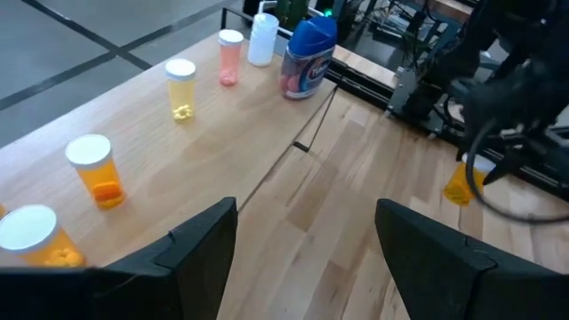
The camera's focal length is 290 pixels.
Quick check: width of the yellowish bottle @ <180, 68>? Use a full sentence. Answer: A grasp on the yellowish bottle @ <180, 68> requires a jaw opening of about 2.3 centimetres.
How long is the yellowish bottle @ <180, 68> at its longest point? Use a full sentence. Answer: The true length of the yellowish bottle @ <180, 68>, not its pixel size, is 6.6 centimetres.
